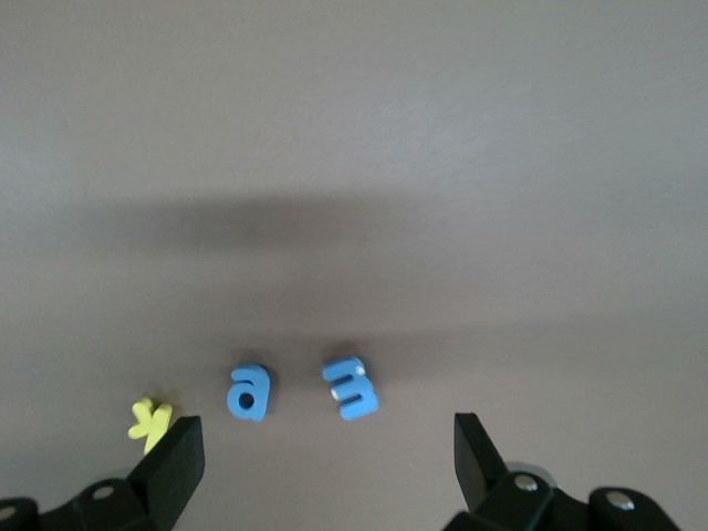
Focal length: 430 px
How far does the hand have to reach forward to get level with the small blue foam letter at (247, 401)? 3.9 inches.
The small blue foam letter at (247, 401) sits on which side of the fingers, left or right? Left.
